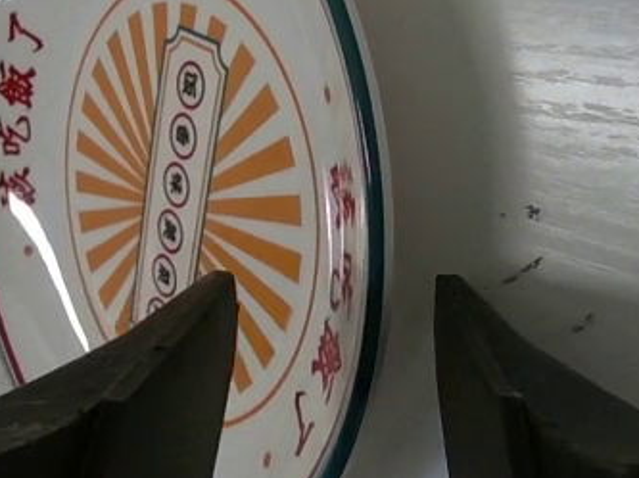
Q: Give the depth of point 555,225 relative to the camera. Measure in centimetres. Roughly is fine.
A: The estimated depth of point 555,225 from the camera is 13 cm.
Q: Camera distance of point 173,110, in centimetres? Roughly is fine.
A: From the viewpoint of this photo, point 173,110 is 21 cm away.
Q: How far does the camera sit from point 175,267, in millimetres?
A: The z-distance from the camera to point 175,267 is 217 mm.
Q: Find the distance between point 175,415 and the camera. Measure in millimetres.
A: The z-distance from the camera to point 175,415 is 106 mm.
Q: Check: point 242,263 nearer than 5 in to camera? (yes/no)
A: No
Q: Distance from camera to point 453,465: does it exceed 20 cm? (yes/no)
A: No
